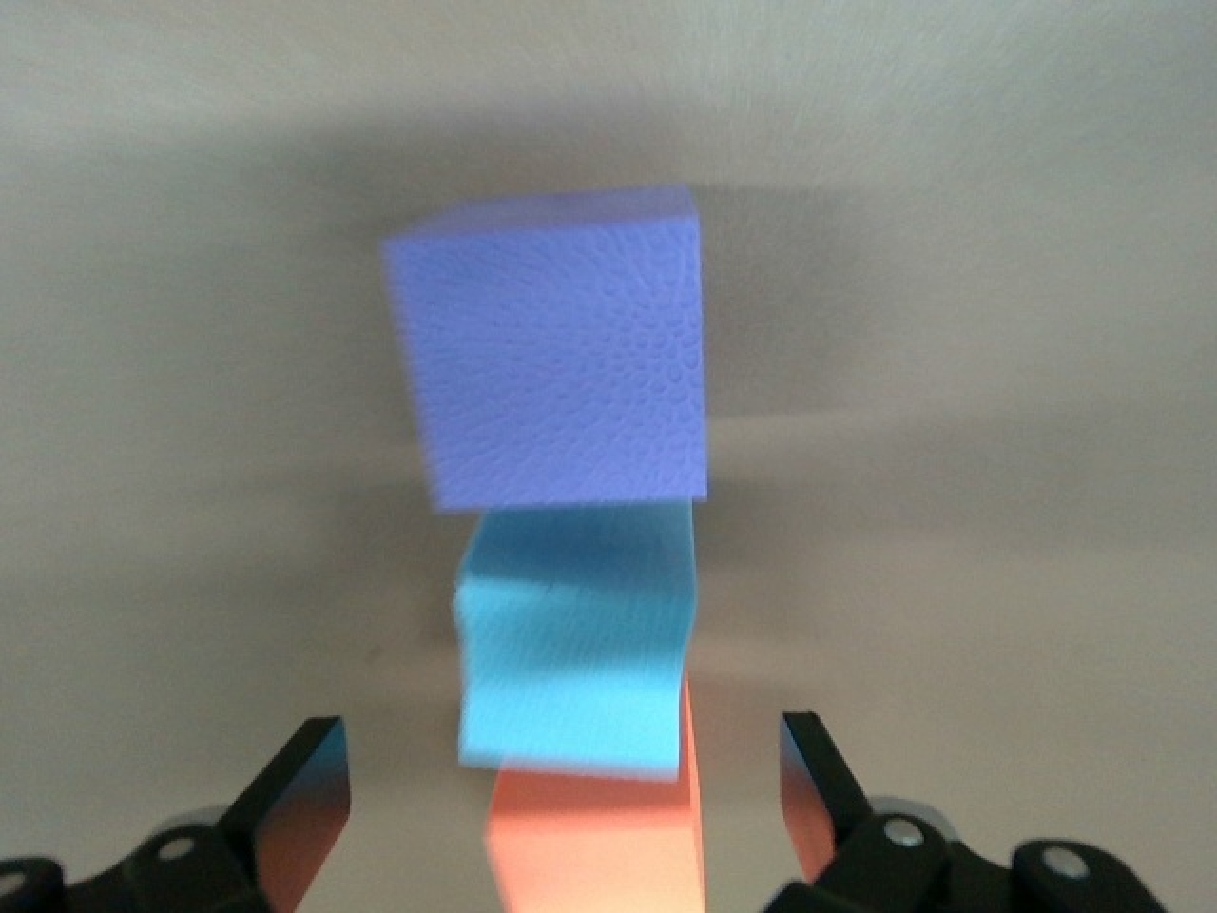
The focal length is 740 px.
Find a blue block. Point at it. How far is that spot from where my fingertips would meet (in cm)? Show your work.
Where the fingertips would meet: pixel (564, 727), depth ≈ 16.4 cm
Blue block: pixel (571, 657), depth ≈ 17.5 cm
Forward = object depth - fingertip depth = 17.5 - 16.4 = 1.1 cm
Right of the fingertips ≈ 0.1 cm
Down from the fingertips ≈ -1.3 cm
Distance = √(forward² + right² + down²) = √(1.1² + 0.1² + (-1.3)²) = 1.7 cm
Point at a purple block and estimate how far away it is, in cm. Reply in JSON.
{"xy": [552, 352], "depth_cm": 15.5}
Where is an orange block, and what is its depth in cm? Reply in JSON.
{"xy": [594, 839], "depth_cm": 22.2}
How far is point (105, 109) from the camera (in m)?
0.193
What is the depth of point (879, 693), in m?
0.271
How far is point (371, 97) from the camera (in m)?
0.189
